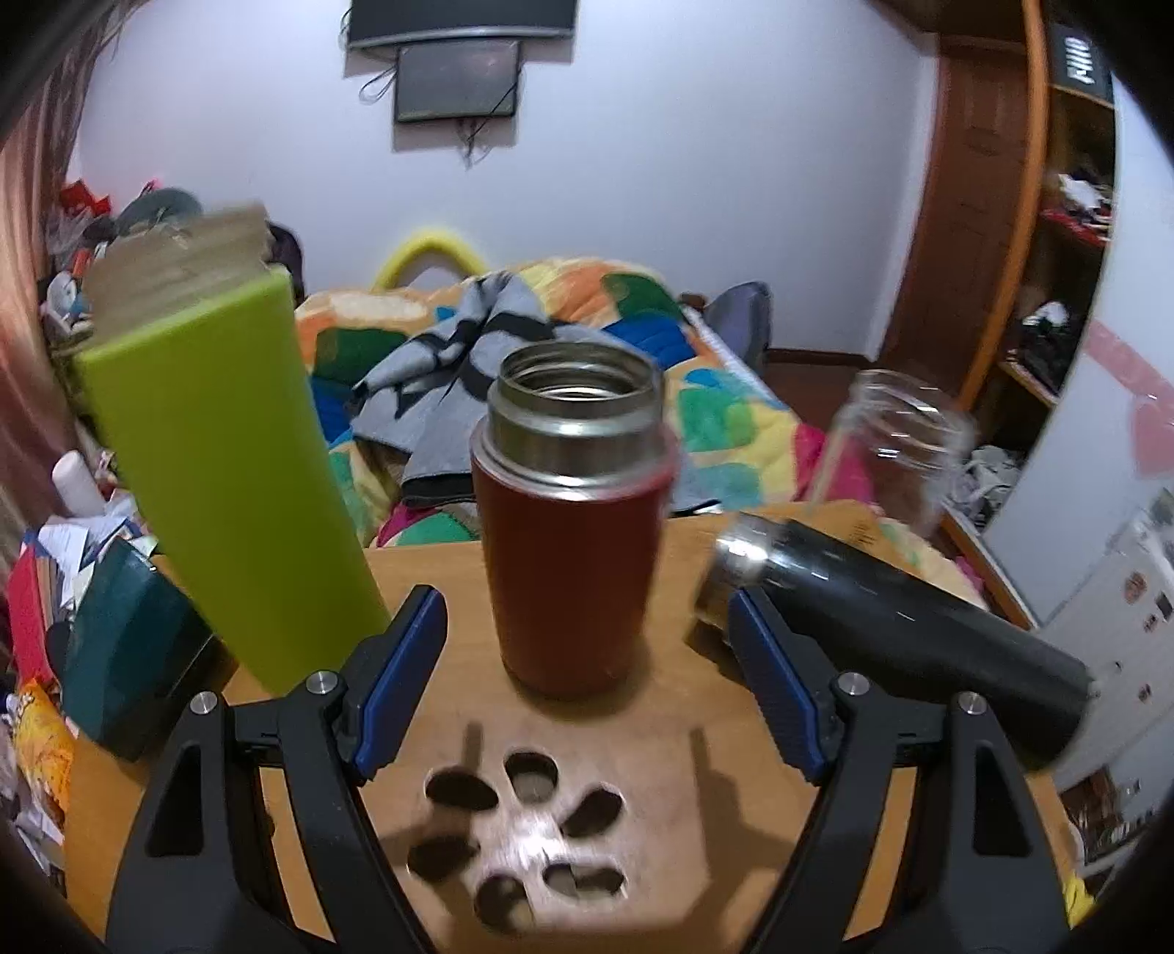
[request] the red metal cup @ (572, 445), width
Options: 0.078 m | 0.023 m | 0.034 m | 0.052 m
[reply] 0.052 m
